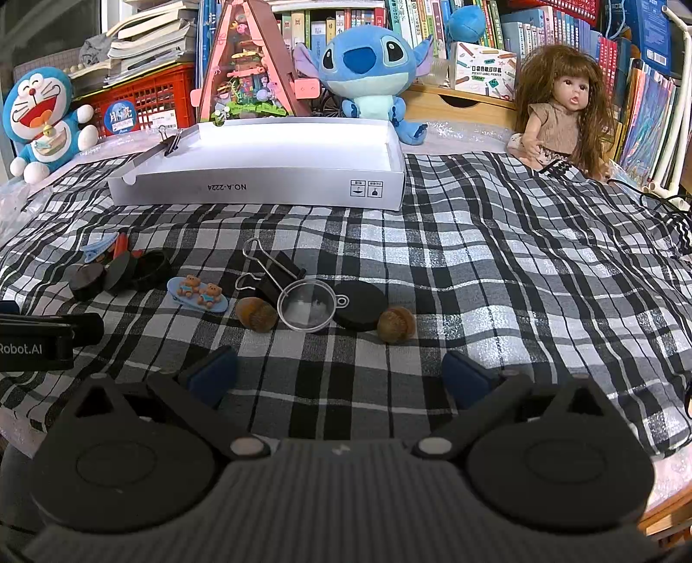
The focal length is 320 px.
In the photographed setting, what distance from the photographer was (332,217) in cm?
25.0

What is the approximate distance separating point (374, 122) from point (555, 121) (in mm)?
302

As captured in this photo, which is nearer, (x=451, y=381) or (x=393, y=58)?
(x=451, y=381)

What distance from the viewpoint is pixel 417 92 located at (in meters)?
0.489

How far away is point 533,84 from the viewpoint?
382mm

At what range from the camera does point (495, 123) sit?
493 millimetres

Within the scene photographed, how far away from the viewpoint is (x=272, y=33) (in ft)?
1.278

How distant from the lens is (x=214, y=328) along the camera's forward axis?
0.167 metres

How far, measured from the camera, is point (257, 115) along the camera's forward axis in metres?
0.450

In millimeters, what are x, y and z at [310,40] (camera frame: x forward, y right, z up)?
(492, -60, 444)

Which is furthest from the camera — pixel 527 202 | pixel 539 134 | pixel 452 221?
pixel 539 134

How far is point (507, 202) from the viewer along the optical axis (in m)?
0.292

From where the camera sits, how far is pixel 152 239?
0.225 metres

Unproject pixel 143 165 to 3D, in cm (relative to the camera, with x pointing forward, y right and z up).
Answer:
(32.1, -24.0, 13.3)

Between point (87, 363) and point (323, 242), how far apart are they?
0.174m

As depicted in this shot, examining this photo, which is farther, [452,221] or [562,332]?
[452,221]

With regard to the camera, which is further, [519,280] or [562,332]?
[519,280]

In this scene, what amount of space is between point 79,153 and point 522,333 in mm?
791

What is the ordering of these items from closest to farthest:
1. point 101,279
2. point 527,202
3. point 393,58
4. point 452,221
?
point 101,279 < point 452,221 < point 527,202 < point 393,58

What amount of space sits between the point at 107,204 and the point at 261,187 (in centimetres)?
18.8

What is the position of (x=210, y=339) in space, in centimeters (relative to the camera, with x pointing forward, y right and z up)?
(16.0, -7.0, -3.4)

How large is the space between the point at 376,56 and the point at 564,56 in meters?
0.304

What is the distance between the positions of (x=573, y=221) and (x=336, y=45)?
1.279 ft
